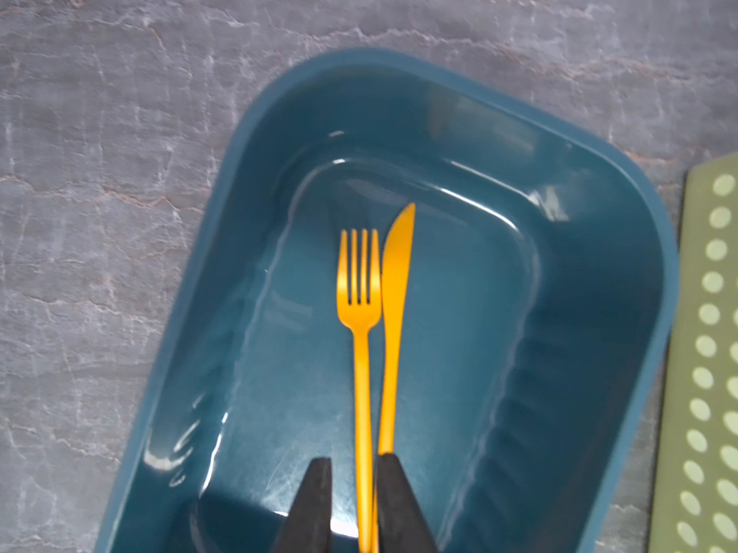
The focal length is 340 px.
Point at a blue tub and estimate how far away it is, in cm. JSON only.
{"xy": [542, 297], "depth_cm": 17.5}
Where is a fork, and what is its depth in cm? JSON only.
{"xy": [359, 286], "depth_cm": 17.7}
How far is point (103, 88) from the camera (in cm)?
17.3
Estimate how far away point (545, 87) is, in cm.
18.3
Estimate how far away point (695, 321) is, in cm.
17.4
